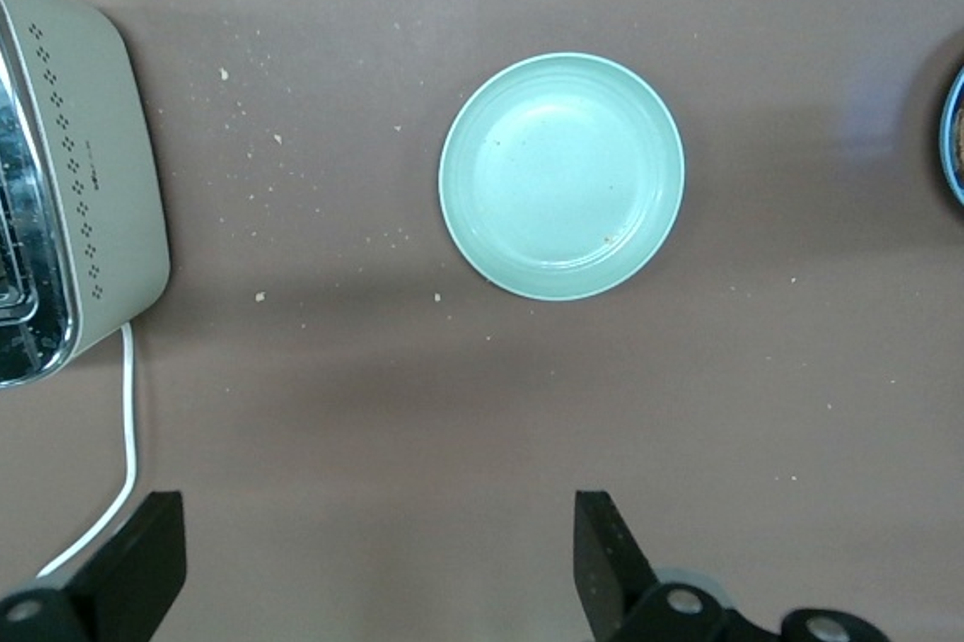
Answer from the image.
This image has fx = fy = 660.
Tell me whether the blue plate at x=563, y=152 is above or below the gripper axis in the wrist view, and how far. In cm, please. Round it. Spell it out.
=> up by eleven centimetres
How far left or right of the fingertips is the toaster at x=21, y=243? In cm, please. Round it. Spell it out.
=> left by twenty-two centimetres
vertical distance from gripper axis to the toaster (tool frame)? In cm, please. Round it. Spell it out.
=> up by five centimetres
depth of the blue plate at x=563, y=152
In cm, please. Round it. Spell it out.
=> fifty-four centimetres
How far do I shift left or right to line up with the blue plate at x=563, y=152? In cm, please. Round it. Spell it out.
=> right by twelve centimetres
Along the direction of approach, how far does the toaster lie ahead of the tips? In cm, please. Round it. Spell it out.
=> twenty-one centimetres
